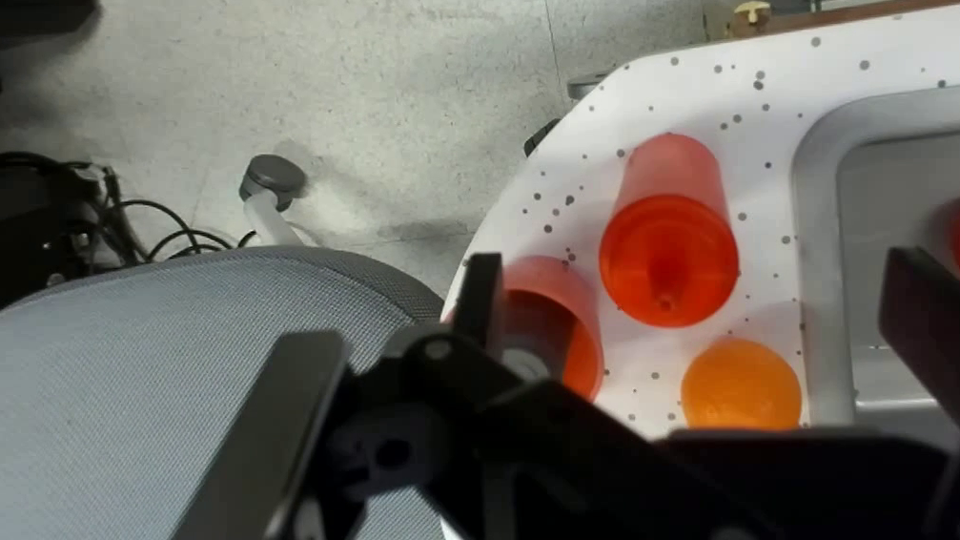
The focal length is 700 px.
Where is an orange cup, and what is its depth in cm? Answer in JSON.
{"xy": [668, 250], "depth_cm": 16.6}
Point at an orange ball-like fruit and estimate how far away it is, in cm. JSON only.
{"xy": [741, 393], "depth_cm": 23.9}
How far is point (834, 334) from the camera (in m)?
0.261
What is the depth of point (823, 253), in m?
0.251
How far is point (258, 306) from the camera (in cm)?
41.8
